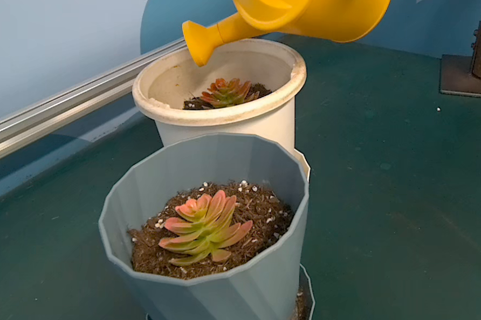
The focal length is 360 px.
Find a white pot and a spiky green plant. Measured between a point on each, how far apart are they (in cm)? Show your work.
White pot: pixel (252, 59), depth ≈ 40.0 cm
Spiky green plant: pixel (208, 232), depth ≈ 24.6 cm
Gap across the image ≈ 13.8 cm
Depth gap = 40.0 − 24.6 = 15.4 cm
Straight-line distance = √(gap across the image² + depth gap²) = √(13.8² + 15.4²) = 20.7 cm
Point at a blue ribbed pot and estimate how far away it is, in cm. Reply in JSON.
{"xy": [223, 315], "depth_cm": 20.1}
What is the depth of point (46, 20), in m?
0.447
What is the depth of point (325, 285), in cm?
32.1
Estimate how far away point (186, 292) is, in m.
0.185
